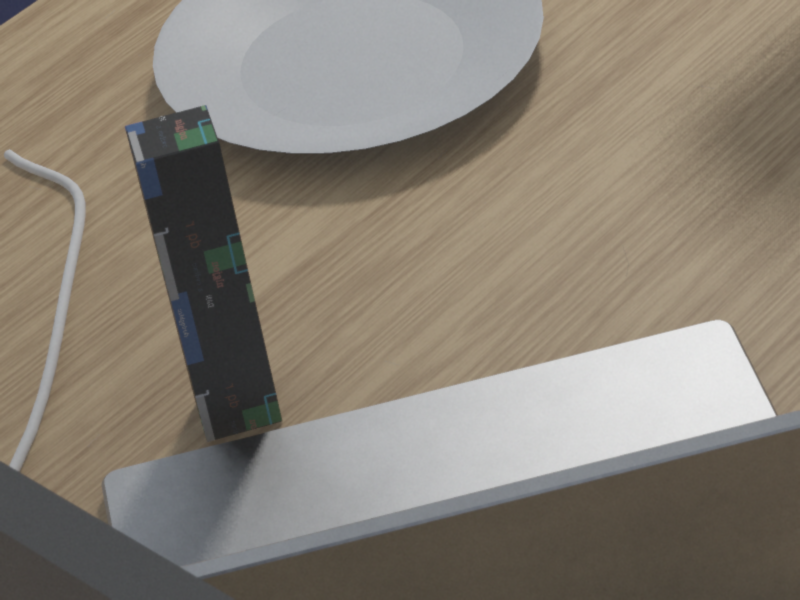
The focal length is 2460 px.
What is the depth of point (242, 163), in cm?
153.9
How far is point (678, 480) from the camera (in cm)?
99.9
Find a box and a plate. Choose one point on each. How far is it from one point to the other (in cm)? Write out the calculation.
Box: pixel (205, 270), depth ~ 127.5 cm
Plate: pixel (339, 66), depth ~ 159.8 cm
Difference across the image ~ 15.0 cm
Depth difference = 159.8 - 127.5 = 32.3 cm
Distance = sqrt(difference across the image**2 + depth difference**2) = sqrt(15.0**2 + 32.3**2) = 35.6 cm
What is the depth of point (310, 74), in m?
1.59
